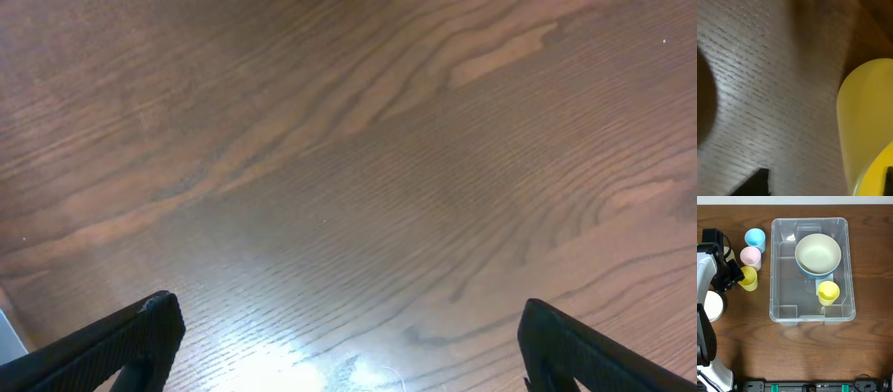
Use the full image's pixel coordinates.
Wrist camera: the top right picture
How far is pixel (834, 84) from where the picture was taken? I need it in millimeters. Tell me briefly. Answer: The camera sees pixel (834, 84) at a depth of 156 mm.
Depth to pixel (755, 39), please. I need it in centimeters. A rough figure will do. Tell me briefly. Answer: From where the picture was taken, pixel (755, 39) is about 14 cm away.
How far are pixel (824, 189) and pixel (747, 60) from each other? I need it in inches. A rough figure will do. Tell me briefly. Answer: Pixel (747, 60) lies at a distance from pixel (824, 189) of about 5 in.
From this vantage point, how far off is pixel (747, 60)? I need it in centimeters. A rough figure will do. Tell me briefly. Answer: In camera coordinates, pixel (747, 60) has a depth of 15 cm.
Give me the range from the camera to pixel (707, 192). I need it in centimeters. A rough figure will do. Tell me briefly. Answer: The distance between the lens and pixel (707, 192) is 19 cm.
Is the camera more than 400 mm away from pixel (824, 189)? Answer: No.
